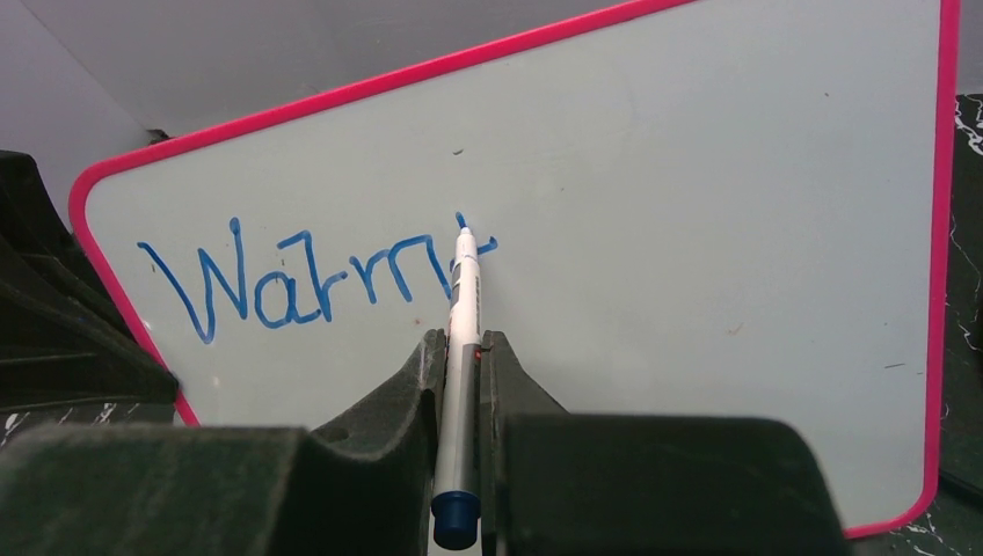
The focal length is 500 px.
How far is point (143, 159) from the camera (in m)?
0.192
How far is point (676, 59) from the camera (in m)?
0.178
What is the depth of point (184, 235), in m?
0.203
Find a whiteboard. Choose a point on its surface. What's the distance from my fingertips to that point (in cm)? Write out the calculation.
Where the fingertips would meet: at (465, 342), depth ≈ 14.9 cm
Whiteboard: at (684, 147), depth ≈ 18.7 cm
Ahead = object depth - fingertip depth = 18.7 - 14.9 = 3.8 cm
Right of the fingertips ≈ 8.0 cm
Down from the fingertips ≈ -6.8 cm
Distance = √(ahead² + right² + down²) = √(3.8² + 8.0² + (-6.8)²) = 11.2 cm
